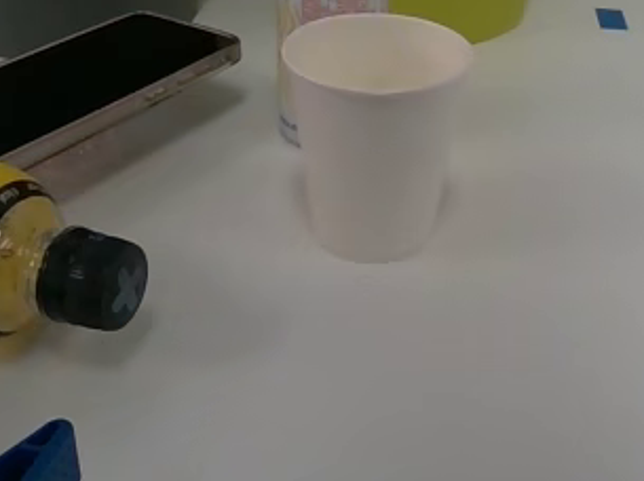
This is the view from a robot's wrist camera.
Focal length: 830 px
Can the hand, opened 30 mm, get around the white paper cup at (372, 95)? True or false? False
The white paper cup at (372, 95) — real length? 100 mm
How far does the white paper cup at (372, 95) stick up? 82 mm
